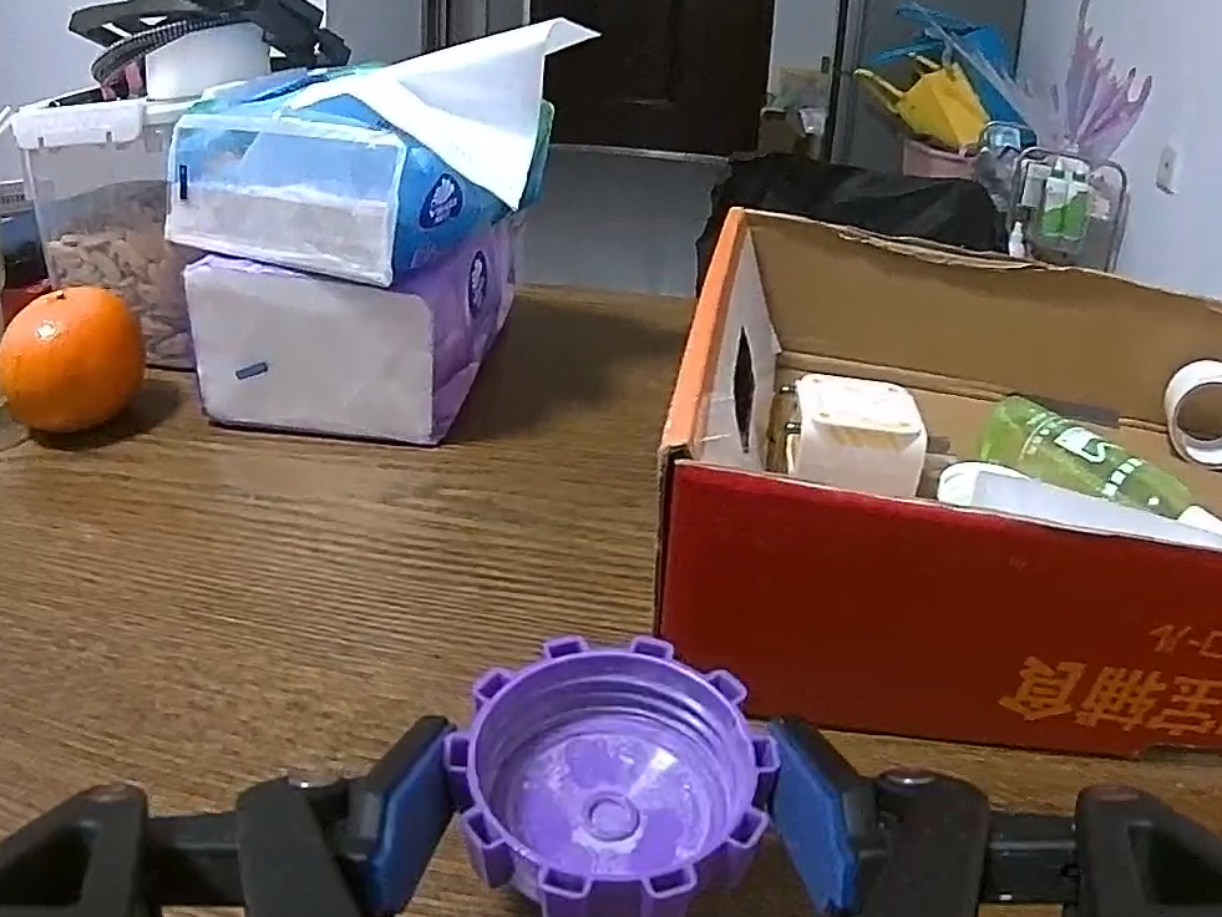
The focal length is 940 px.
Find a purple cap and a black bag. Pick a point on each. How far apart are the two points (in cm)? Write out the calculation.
Purple cap: pixel (609, 781), depth ~ 14.8 cm
Black bag: pixel (907, 208), depth ~ 133.8 cm
Difference across the image ~ 67.8 cm
Depth difference = 133.8 - 14.8 = 119.0 cm
Distance = sqrt(difference across the image**2 + depth difference**2) = sqrt(67.8**2 + 119.0**2) = 137.0 cm
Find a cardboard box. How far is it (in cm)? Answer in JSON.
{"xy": [858, 613], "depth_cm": 19.9}
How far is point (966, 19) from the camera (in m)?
2.372
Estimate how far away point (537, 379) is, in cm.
38.4
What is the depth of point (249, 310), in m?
0.309
